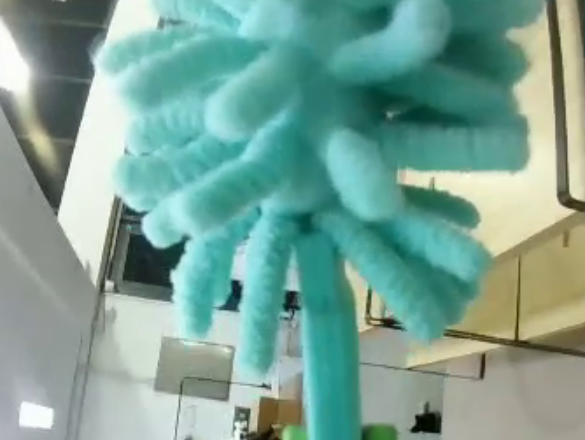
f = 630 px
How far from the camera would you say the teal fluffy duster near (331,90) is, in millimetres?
The camera is 114 millimetres from the teal fluffy duster near (331,90).
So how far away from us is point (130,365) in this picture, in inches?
I'd estimate 220.1 inches.
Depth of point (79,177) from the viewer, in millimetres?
Maybe 5439 millimetres.
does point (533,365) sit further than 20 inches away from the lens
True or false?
True
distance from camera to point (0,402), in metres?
Somewhere near 3.519 metres.
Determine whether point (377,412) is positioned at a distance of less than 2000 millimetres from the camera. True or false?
False
